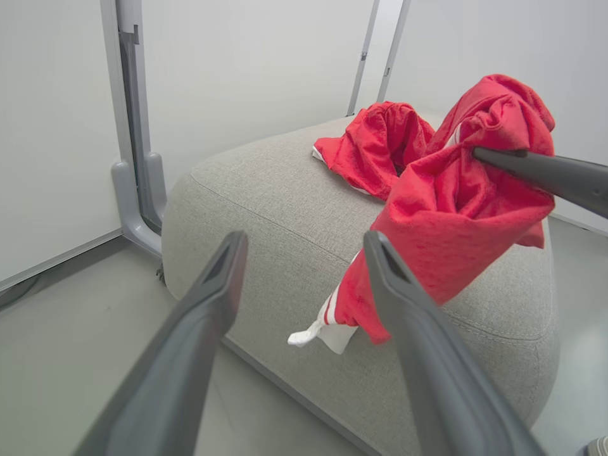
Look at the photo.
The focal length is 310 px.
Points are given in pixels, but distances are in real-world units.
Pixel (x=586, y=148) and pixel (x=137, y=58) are 1.414 metres apart.
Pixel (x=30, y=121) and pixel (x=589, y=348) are 1.308 metres apart.
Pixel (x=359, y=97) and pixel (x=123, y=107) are 1.080 metres apart.
